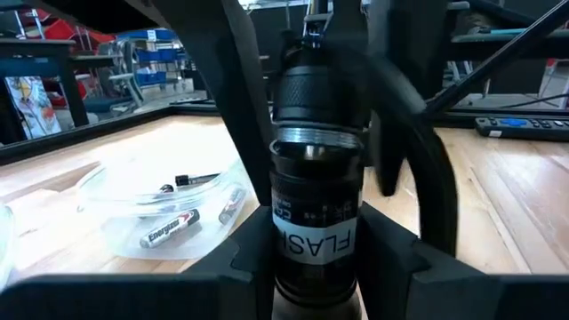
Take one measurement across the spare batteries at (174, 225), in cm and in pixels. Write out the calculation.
Physical size ≈ 4.3 cm
Edges: (141, 246), (198, 211)
Apparent size = √((198 - 141)² + (246 - 211)²) = 67 px
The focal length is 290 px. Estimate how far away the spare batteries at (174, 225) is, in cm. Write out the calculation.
Distance = focal length · physical size / apparent size = 290 · 4.3 / 67 = 18.6 cm
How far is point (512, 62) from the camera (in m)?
0.39
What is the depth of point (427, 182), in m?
0.07
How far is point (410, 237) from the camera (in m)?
0.07
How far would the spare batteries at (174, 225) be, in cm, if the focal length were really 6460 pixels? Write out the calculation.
Distance = focal length · physical size / apparent size = 6460 · 4.3 / 67 = 414.6 cm
